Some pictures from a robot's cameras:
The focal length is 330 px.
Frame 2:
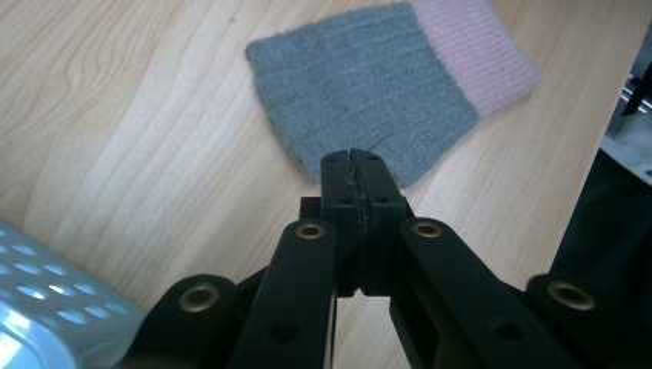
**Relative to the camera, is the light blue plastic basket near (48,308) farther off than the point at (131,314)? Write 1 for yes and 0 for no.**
0

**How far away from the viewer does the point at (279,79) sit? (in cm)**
18.6 cm

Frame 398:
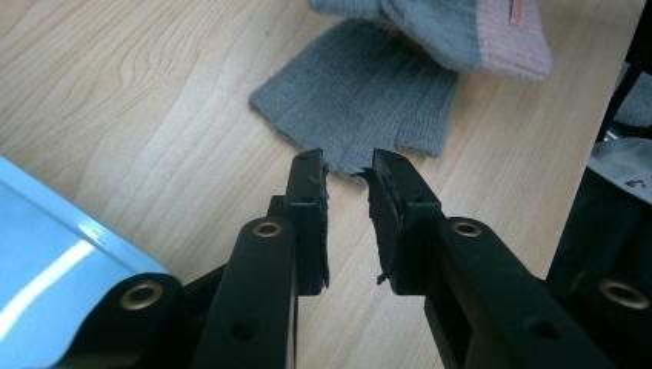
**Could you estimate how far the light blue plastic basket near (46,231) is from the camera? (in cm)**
16.0 cm

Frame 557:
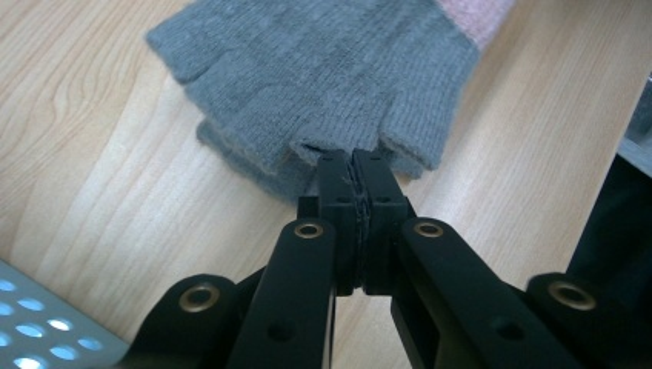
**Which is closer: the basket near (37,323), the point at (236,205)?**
the basket near (37,323)

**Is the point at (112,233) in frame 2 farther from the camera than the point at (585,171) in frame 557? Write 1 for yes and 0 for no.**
0

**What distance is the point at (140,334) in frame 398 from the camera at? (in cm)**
5.1 cm

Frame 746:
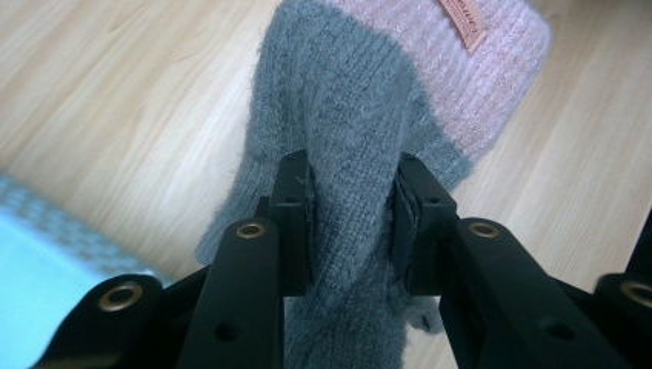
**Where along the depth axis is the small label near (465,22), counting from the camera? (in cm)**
10.3 cm

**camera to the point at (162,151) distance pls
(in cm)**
24.4 cm

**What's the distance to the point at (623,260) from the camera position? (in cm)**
22.4 cm

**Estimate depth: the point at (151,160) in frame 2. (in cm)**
17.2 cm

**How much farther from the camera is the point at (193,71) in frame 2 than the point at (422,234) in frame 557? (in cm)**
11.1 cm

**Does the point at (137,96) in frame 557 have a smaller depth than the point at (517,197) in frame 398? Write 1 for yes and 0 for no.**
1

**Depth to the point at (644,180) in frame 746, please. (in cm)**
23.4 cm

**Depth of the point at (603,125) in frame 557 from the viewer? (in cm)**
19.6 cm

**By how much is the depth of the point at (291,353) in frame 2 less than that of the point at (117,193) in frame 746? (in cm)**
19.1 cm

